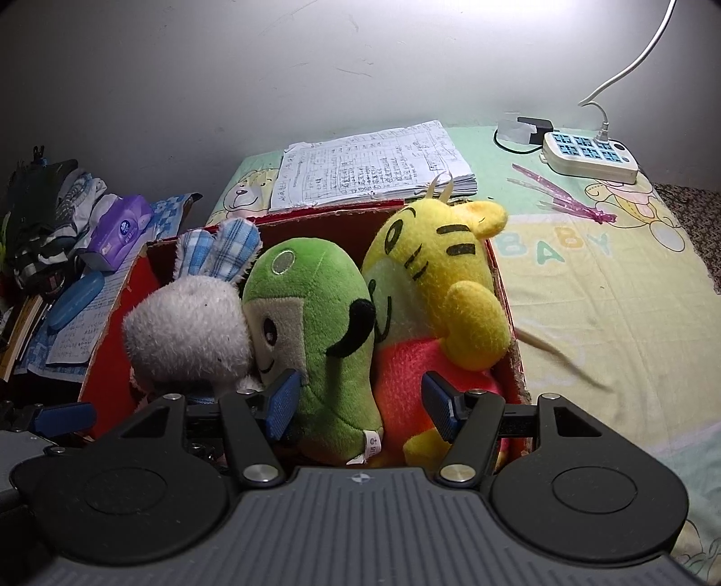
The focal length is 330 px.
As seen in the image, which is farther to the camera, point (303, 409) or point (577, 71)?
point (577, 71)

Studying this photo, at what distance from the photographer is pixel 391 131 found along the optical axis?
0.546 meters

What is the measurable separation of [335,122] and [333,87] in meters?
0.071

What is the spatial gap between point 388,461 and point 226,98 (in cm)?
62.6

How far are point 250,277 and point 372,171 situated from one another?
13.03 inches

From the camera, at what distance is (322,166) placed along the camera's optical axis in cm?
49.9

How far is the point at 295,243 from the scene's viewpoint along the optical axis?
17.8cm

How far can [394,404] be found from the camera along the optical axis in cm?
17.5

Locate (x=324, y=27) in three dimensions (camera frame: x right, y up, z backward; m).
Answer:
(-0.063, 0.431, -0.418)

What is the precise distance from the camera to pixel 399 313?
0.587 ft

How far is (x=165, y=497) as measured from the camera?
0.044 metres

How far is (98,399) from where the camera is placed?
0.611 feet

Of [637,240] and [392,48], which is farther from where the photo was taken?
[392,48]

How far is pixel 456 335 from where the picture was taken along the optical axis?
154 millimetres

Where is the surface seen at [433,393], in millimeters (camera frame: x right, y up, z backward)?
(25, -35, -113)

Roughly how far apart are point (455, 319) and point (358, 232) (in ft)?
0.409

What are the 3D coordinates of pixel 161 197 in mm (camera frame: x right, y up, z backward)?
(-477, 228, -675)

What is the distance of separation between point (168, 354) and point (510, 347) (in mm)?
169

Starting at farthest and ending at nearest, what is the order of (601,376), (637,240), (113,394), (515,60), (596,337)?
1. (515,60)
2. (637,240)
3. (596,337)
4. (601,376)
5. (113,394)

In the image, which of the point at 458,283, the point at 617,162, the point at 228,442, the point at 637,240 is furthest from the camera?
the point at 617,162

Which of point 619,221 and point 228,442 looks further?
point 619,221

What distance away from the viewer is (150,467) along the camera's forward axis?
5.1 centimetres

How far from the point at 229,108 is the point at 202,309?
1.766 feet
